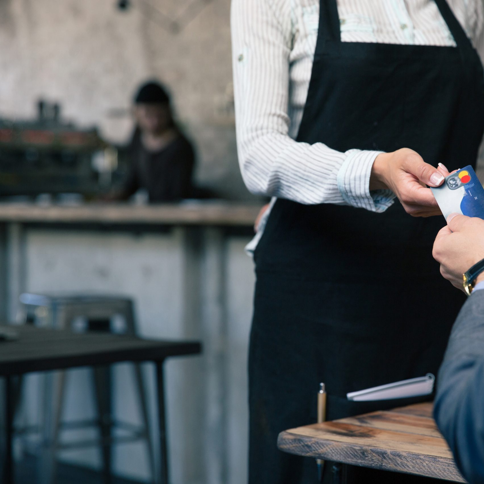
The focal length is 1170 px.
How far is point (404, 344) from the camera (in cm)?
175.3
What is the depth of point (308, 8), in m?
1.733
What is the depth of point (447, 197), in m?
1.406
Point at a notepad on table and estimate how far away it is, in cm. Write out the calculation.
Pixel: (396, 389)
Endpoints: (347, 398), (434, 383)
Size in the image = sqrt((434 - 347)**2 + (398 - 383)**2) = 88 px
Physical size ~ 13.0 cm
Distance = focal length * physical size / size in the image = 1170 * 13.0 / 88 = 172.8 cm
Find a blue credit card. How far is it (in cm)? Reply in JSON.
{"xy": [463, 195], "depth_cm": 139.0}
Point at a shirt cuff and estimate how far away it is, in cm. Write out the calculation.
Pixel: (361, 182)
Endpoints: (346, 152), (377, 211)
Size in the image = sqrt((377 - 346)**2 + (211 - 152)**2) = 67 px
Physical size ~ 9.1 cm
Distance = focal length * physical size / size in the image = 1170 * 9.1 / 67 = 158.9 cm
